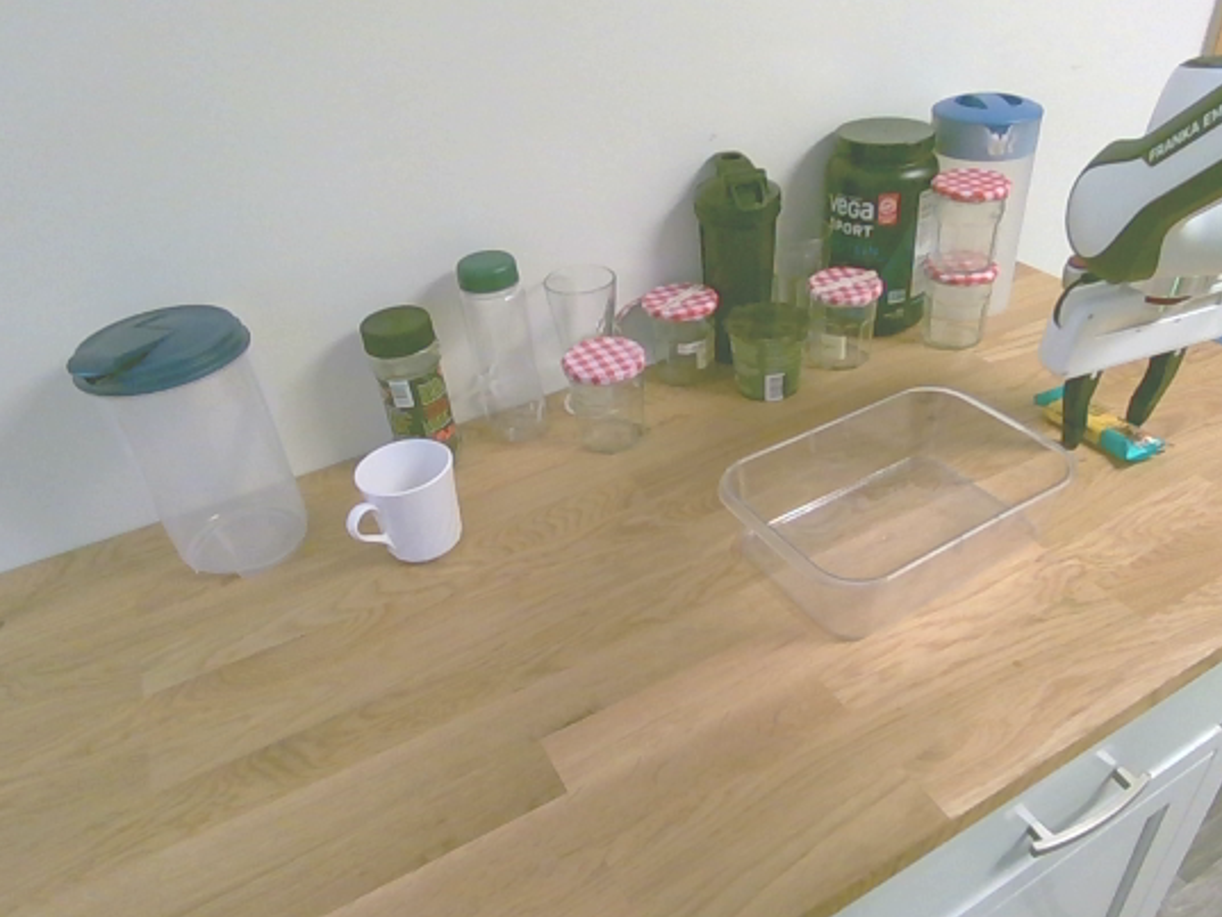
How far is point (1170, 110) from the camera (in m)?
0.672
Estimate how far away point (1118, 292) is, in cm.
75.4
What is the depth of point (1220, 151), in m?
0.522
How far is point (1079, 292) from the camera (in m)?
0.749
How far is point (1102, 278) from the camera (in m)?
0.650
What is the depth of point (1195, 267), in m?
0.627
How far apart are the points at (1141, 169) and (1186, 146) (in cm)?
4.0
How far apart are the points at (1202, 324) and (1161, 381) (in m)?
0.064
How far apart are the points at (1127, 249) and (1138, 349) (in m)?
0.219
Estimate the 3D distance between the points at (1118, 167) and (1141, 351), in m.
0.247
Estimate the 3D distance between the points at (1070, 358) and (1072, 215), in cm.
16.1
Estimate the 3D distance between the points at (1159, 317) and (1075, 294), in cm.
9.8
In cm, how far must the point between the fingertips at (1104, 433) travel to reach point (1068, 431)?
5.4
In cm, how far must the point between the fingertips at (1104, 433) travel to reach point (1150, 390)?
5.7
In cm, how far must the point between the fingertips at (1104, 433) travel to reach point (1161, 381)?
7.0
